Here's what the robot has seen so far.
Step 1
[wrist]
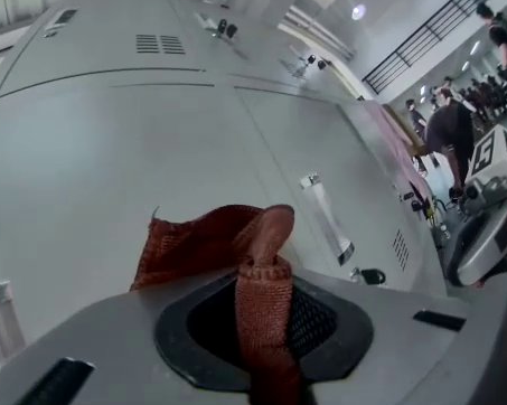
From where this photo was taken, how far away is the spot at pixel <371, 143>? 0.37 meters
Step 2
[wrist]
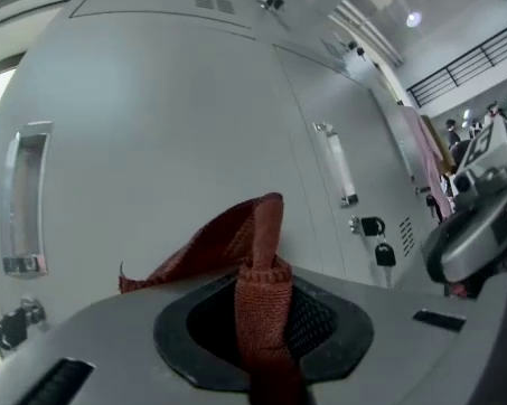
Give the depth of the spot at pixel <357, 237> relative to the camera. 0.18 meters
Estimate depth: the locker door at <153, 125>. 0.10 meters
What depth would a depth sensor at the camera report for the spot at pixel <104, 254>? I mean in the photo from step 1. 0.08 meters
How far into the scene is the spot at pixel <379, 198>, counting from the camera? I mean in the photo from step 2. 0.22 meters
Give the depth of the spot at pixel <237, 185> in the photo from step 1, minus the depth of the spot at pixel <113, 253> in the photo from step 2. 0.06 meters
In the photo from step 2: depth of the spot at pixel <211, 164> 0.12 meters
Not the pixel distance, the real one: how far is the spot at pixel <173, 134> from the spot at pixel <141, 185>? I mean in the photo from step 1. 0.05 meters
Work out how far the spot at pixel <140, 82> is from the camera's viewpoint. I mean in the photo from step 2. 0.10 meters
